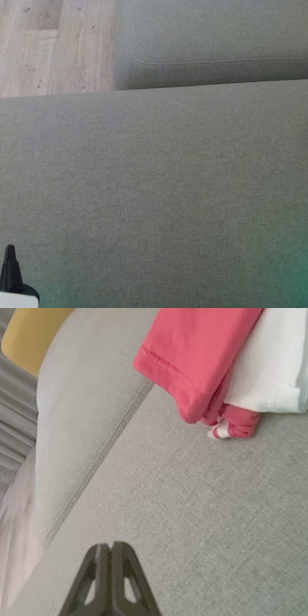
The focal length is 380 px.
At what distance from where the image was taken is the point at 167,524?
24.2cm

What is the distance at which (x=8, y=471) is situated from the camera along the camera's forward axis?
3.669 meters

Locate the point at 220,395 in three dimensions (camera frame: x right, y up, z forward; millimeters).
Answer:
(37, 37, 234)

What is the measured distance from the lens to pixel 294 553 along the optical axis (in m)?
0.164

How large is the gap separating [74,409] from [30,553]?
133.8cm

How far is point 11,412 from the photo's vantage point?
11.518ft

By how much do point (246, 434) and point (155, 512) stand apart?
7.8 cm

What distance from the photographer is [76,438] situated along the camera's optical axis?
678mm

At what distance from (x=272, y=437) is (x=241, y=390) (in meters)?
0.033

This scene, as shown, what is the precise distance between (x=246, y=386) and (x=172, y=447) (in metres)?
0.084

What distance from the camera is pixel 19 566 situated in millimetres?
1938

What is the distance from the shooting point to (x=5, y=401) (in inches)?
136.51

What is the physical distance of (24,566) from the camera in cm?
186.0

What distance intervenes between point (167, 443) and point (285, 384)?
0.118 meters

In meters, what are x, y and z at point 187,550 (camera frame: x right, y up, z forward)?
(0.019, -0.050, 0.213)

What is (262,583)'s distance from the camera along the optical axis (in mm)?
168

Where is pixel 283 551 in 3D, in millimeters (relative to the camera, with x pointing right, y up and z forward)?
(56, -39, 169)

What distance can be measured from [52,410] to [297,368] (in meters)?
0.872
